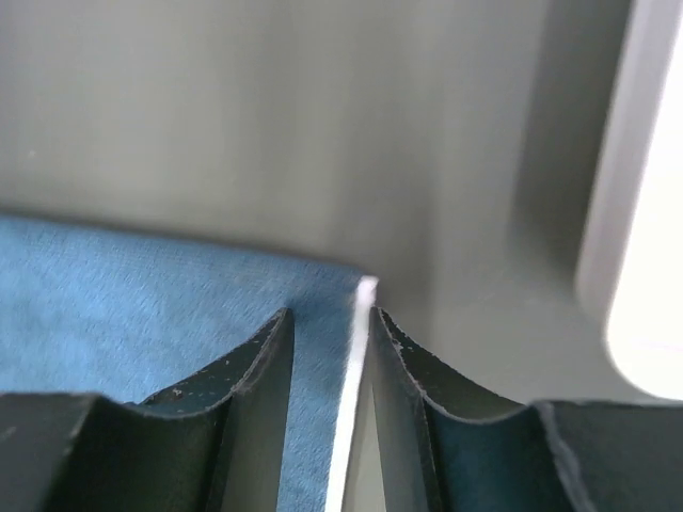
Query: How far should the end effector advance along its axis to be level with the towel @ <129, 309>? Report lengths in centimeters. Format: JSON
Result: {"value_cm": 1.7}
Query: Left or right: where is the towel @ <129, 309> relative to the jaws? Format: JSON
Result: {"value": "left"}
